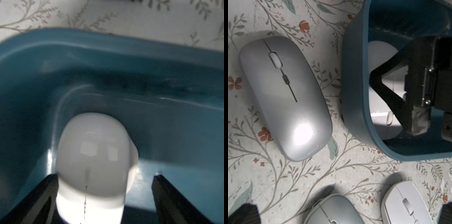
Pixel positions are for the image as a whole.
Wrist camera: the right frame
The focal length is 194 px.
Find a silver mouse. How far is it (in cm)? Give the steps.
Position in the image: (284, 98)
Endpoints: (258, 108), (318, 83)
Apparent size = √((318 - 258)² + (108 - 83)²) = 65 px
Real size ≈ 5.6 cm
Depth = focal length · real size / apparent size = 194 · 5.6 / 65 = 16.7 cm
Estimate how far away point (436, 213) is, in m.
0.28
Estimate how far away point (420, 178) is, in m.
0.27
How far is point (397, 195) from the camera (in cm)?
22.6
